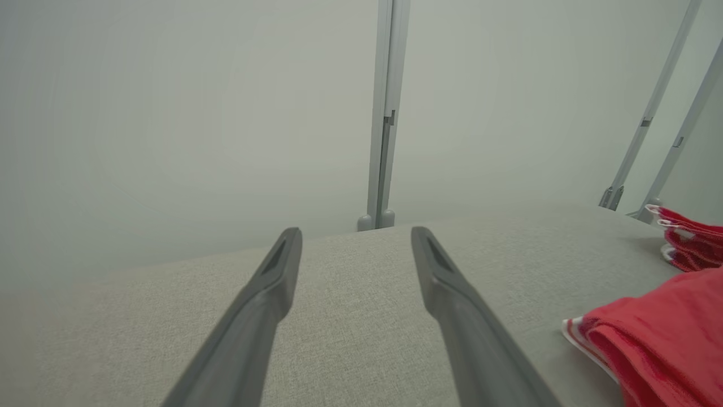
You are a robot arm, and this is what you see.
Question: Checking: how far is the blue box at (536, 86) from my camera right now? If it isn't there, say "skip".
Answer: skip

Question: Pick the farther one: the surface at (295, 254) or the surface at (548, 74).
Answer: The surface at (548, 74)

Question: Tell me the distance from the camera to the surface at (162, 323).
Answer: Approximately 10.0 inches

